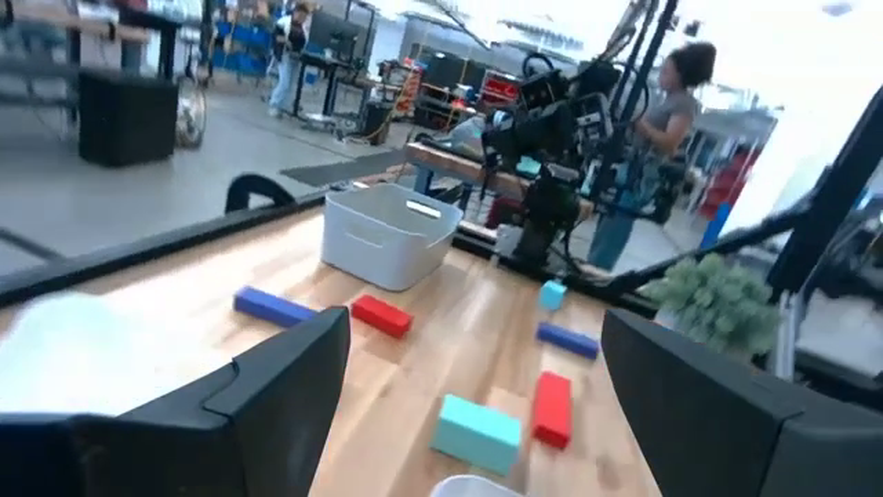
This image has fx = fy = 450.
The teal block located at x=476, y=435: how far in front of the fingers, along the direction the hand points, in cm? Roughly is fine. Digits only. 16
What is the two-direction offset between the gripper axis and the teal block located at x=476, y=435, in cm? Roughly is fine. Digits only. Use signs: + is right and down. [1, 18]
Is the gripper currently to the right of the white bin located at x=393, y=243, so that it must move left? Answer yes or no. yes
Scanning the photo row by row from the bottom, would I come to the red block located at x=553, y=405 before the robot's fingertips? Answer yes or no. yes
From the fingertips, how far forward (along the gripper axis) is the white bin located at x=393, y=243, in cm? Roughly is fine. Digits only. 40
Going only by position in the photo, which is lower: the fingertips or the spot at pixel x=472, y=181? the fingertips
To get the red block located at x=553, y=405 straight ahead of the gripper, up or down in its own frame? down
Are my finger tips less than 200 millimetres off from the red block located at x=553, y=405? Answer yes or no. no
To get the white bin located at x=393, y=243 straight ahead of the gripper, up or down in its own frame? down
